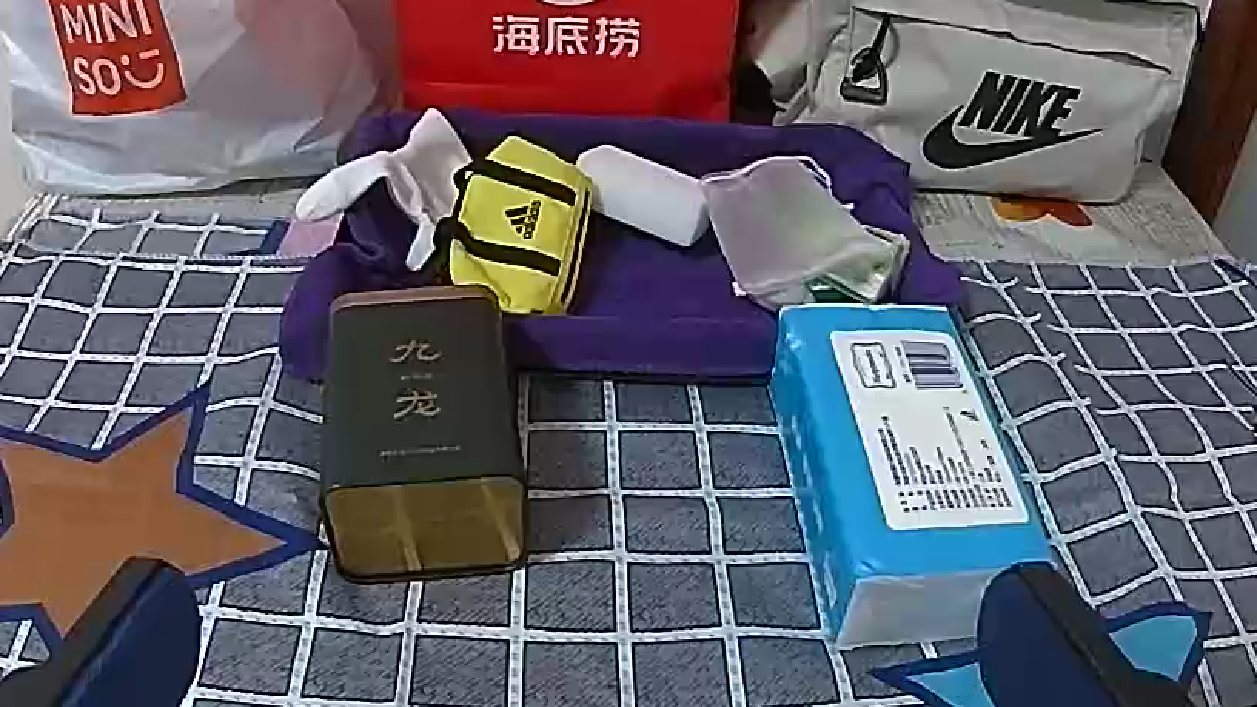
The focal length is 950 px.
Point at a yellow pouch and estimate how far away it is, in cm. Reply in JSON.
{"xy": [518, 241], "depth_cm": 50.0}
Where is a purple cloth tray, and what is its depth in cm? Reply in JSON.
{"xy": [683, 325], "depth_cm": 46.5}
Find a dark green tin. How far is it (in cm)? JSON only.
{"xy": [418, 433], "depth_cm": 36.3}
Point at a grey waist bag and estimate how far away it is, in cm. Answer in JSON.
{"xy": [991, 79], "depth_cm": 59.9}
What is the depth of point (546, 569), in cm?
38.8
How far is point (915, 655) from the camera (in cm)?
36.0
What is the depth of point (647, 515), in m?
0.413
